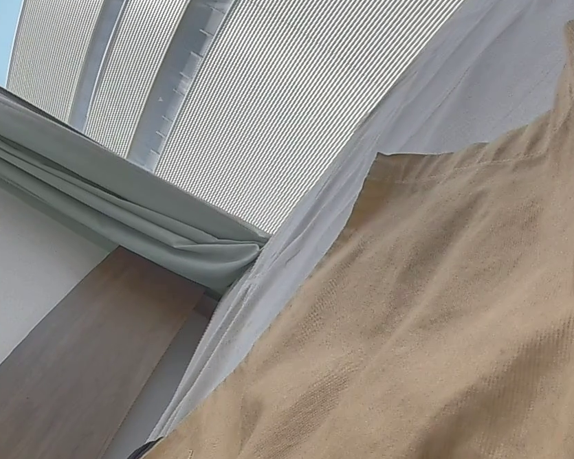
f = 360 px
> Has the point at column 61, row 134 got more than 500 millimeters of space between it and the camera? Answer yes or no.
yes
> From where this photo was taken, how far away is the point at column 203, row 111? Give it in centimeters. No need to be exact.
118 centimeters
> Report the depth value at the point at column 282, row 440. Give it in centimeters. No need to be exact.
11 centimeters
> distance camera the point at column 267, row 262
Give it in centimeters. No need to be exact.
81 centimeters
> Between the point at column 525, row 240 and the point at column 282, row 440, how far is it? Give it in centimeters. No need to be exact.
10 centimeters
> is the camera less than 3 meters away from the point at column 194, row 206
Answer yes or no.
yes
